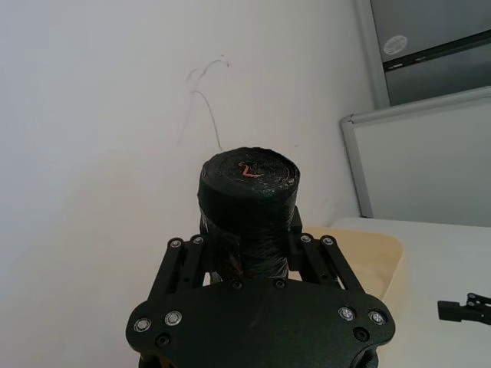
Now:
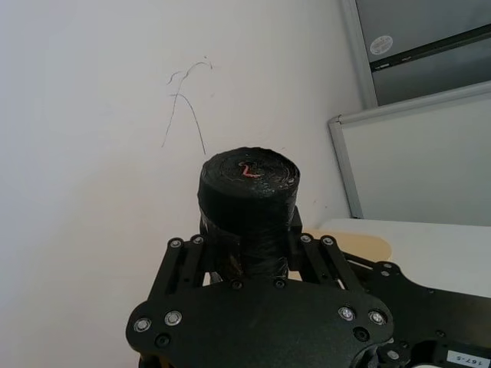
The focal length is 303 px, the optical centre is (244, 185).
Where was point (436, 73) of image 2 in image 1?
[450, 74]
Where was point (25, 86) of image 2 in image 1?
[55, 82]
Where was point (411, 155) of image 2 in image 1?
[423, 156]
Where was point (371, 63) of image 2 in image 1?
[384, 63]
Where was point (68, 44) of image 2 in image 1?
[94, 42]
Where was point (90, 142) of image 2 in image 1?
[113, 136]
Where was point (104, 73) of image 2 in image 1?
[127, 71]
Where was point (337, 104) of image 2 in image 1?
[349, 104]
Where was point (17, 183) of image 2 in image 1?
[45, 174]
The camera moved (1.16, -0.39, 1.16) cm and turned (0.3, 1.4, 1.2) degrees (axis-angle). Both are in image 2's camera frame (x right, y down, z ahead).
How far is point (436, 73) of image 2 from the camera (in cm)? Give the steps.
Match in image 1: (450, 74)
Lens distortion: small
Corrected for the turn = (450, 74) rotated by (-0.3, -1.4, -1.2) degrees = (437, 73)
Shift in x = 437 - 436 = 1 px, too small to triangulate
Estimated depth ≈ 138.7 cm
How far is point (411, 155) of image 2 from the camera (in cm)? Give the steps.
Match in image 1: (423, 156)
Lens distortion: small
Corrected for the turn = (423, 156) rotated by (-0.3, -1.4, -1.2) degrees = (412, 154)
Shift in x = 412 - 411 = 1 px, too small to triangulate
Estimated depth ≈ 100.9 cm
